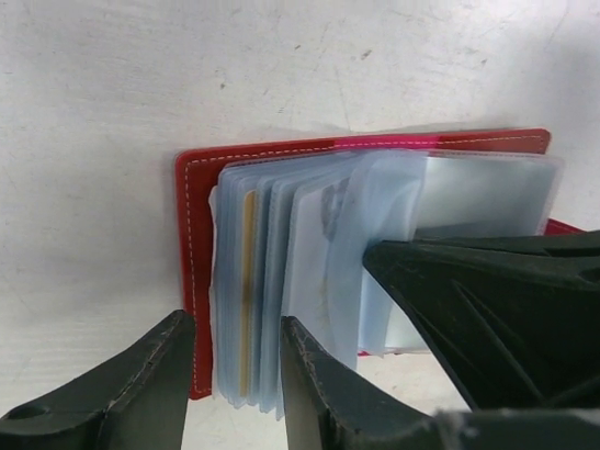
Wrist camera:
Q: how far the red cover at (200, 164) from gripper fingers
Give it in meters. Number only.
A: 0.053
